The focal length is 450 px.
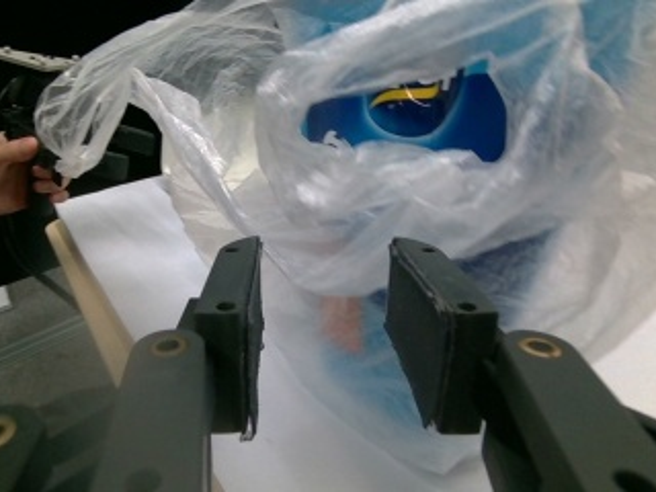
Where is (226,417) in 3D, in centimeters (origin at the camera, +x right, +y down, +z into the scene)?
(-1.8, 3.0, 7.5)

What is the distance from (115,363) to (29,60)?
11.26 inches

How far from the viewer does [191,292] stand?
39.4 cm

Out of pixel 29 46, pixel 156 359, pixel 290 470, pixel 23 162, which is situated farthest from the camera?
pixel 29 46

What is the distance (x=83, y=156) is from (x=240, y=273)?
11.49 inches

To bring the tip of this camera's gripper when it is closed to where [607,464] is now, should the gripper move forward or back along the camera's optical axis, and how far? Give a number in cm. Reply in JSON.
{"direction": "back", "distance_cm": 6.1}

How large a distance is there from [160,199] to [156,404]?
0.547 metres

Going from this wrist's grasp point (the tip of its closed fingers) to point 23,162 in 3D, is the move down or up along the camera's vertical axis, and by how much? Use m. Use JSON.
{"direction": "up", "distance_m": 0.087}

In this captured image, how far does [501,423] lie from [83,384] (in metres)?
1.331

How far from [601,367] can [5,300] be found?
5.462 feet

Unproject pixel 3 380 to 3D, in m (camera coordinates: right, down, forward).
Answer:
(-0.908, 0.377, 1.158)

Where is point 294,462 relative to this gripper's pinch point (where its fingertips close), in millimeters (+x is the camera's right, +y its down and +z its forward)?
(-18, 120, 145)

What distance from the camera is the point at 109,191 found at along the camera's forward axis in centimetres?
58.0

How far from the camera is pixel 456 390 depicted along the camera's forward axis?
3.10 inches

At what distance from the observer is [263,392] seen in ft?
0.987

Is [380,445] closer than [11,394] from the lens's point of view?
Yes

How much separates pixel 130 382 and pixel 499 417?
0.056 meters

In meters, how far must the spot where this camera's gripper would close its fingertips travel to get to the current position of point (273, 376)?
0.221

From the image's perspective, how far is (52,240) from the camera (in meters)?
0.503

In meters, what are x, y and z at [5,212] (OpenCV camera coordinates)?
(-0.331, -0.035, 0.425)

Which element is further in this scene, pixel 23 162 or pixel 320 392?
pixel 23 162

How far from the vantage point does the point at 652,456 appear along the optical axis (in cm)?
5.3

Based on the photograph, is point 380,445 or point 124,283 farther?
point 124,283

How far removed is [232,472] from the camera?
0.251 m

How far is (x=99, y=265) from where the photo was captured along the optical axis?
0.432 metres

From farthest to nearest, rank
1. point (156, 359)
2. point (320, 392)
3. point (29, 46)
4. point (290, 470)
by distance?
point (29, 46) → point (320, 392) → point (290, 470) → point (156, 359)

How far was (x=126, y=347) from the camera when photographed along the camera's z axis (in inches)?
13.74
